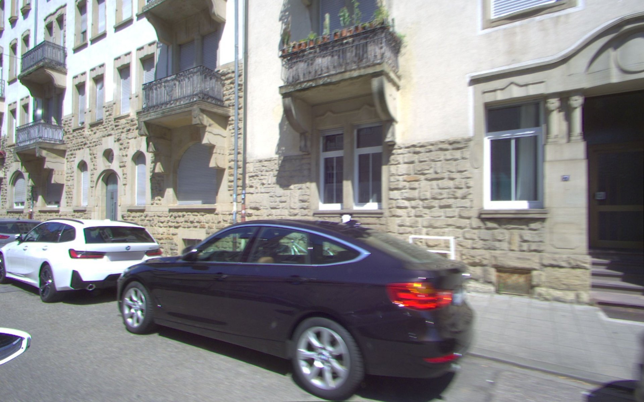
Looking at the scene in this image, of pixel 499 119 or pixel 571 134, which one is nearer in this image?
pixel 571 134

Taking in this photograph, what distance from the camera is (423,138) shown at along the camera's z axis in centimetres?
711

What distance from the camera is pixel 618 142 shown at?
7.01 meters

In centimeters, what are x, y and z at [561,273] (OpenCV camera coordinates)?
(420, 112, 578)

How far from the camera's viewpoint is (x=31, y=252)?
639 cm

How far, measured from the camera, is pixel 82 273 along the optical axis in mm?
5567

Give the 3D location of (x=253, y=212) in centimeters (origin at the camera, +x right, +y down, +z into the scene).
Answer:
(-199, 15, 954)

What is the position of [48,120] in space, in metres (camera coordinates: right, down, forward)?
(-14.32, -4.37, 17.24)

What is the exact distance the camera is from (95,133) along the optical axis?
14428 mm

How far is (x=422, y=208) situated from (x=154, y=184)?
9668 mm

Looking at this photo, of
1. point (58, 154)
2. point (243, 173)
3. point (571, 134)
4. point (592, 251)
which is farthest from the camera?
point (58, 154)

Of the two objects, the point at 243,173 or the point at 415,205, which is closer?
the point at 415,205

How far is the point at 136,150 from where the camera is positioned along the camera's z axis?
502 inches

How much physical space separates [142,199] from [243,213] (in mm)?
5743

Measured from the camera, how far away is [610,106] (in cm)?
712

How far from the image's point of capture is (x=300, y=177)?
875 cm

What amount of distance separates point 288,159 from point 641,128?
25.7 feet

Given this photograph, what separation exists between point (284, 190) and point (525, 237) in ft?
18.8

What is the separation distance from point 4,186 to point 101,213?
37.5 feet

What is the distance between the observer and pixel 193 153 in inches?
447

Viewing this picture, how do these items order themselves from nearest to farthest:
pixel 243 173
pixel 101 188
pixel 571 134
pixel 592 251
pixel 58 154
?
pixel 571 134
pixel 592 251
pixel 243 173
pixel 101 188
pixel 58 154

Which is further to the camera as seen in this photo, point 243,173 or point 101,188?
point 101,188

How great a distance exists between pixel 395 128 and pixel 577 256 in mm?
4059
